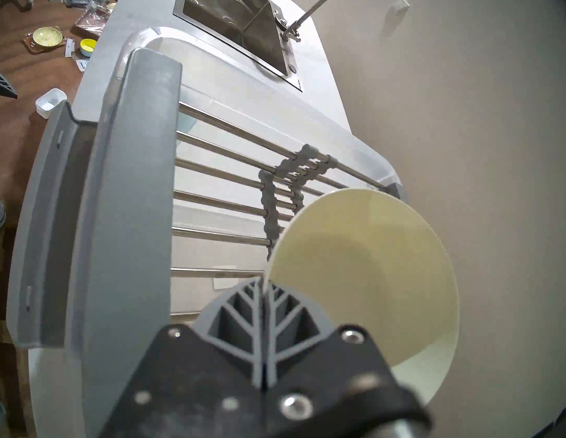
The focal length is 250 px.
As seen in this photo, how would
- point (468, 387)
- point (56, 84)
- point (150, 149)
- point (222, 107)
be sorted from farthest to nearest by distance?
1. point (56, 84)
2. point (468, 387)
3. point (222, 107)
4. point (150, 149)

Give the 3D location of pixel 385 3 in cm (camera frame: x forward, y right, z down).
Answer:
(112.4, 54.7, -111.6)

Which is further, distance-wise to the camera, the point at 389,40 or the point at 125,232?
the point at 389,40

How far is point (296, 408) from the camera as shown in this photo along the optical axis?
51 millimetres

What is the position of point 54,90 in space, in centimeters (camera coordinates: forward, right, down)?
(97.9, -112.0, -63.4)

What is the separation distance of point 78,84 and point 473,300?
202.9 centimetres

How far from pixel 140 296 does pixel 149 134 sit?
7.9 cm

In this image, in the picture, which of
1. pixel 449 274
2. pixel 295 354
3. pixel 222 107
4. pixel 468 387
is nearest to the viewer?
pixel 295 354

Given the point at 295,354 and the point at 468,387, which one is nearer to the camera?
the point at 295,354

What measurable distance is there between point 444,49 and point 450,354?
3.959 feet

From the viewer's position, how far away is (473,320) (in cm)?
75.6

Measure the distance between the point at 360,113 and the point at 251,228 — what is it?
38.75 inches

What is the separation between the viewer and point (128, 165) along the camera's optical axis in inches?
4.23

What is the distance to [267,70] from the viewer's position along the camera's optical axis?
0.70 m

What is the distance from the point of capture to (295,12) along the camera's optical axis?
109.9cm

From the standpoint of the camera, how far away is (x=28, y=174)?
2.784 ft

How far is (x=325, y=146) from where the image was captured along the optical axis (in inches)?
11.87

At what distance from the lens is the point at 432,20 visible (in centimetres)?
93.8

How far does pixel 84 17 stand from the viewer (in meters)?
1.20

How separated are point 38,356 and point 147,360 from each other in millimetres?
275

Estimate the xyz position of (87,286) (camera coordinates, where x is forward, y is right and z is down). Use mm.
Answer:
(82, -71, 25)

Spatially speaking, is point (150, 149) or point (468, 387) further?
point (468, 387)

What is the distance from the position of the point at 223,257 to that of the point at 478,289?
837mm
